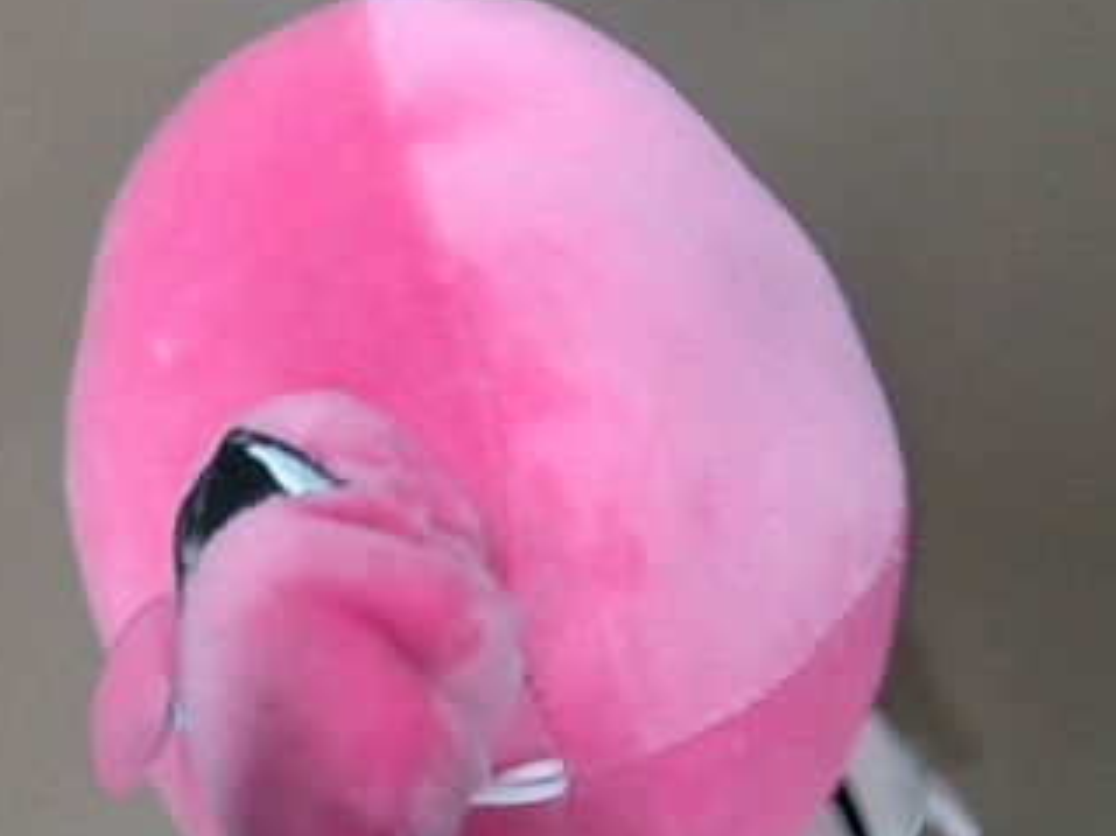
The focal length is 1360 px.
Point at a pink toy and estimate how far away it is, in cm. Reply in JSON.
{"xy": [488, 484], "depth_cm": 15.9}
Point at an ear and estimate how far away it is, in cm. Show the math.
Pixel: (131, 715)
Edges: (128, 789), (139, 615)
Apparent size = √((139 - 128)² + (789 - 615)²) = 174 px
True size ≈ 1.9 cm
Distance = focal length · true size / apparent size = 1360 · 1.9 / 174 = 14.9 cm
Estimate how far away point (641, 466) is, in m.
0.170
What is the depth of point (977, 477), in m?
0.563
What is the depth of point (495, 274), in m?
0.169
